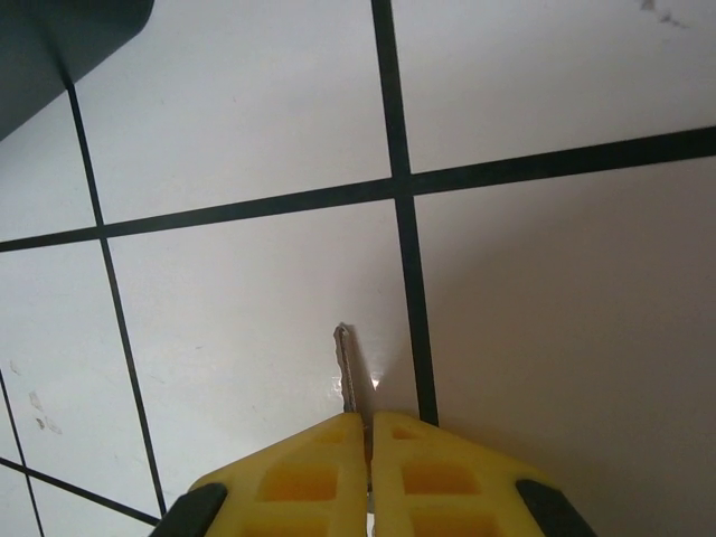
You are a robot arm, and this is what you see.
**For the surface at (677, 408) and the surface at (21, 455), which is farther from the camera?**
The surface at (21, 455).

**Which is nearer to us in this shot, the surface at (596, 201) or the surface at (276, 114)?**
The surface at (596, 201).

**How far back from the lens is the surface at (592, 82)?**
Approx. 6.4 cm.

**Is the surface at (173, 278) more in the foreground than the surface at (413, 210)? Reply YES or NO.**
NO.

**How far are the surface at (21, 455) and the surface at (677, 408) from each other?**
Approx. 24.6 cm.

